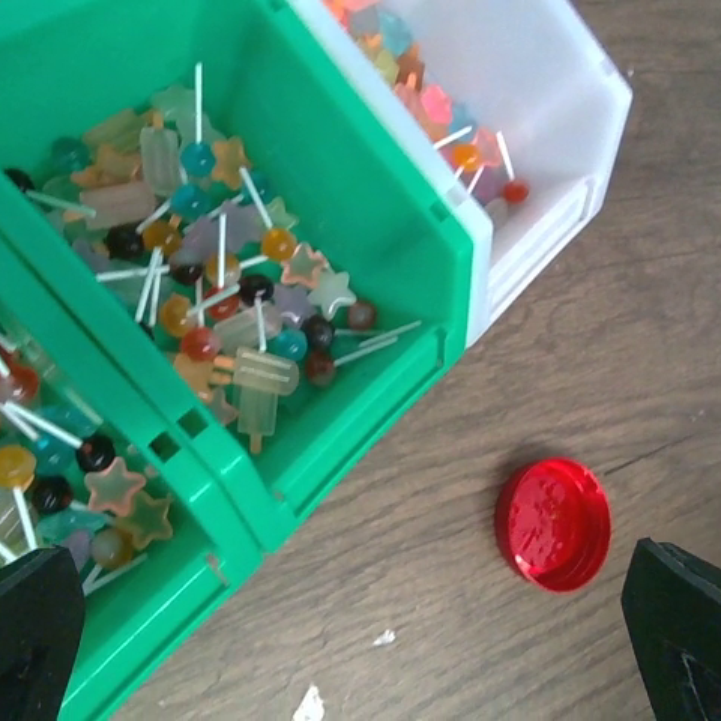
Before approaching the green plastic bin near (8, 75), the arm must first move 0.104 meters left and 0.077 meters up.
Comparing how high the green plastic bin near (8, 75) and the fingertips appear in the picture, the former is higher.
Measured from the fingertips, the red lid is 0.234 meters away.
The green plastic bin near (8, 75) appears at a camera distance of 0.176 meters.
